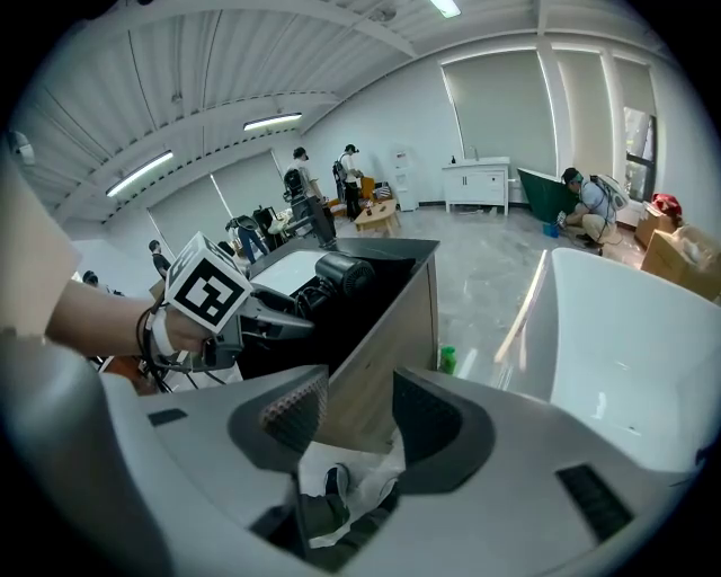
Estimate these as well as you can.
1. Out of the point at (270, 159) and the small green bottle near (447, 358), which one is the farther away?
point at (270, 159)
